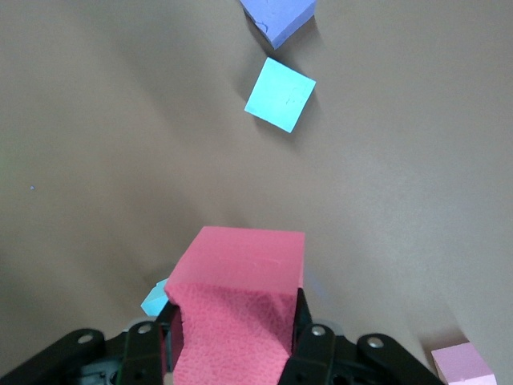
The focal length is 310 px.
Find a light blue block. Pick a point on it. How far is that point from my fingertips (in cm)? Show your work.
Where the fingertips would meet: at (239, 313), depth ≈ 16.4 cm
Light blue block: at (282, 91), depth ≈ 33.9 cm
Ahead = object depth − fingertip depth = 33.9 − 16.4 = 17.5 cm
Right of the fingertips ≈ 3.6 cm
Down from the fingertips ≈ -17.6 cm
Straight-line distance = √(ahead² + right² + down²) = √(17.5² + 3.6² + (-17.6)²) = 25.1 cm
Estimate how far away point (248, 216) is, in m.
0.45
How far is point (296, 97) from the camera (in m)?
0.34
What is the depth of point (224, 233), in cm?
16.7
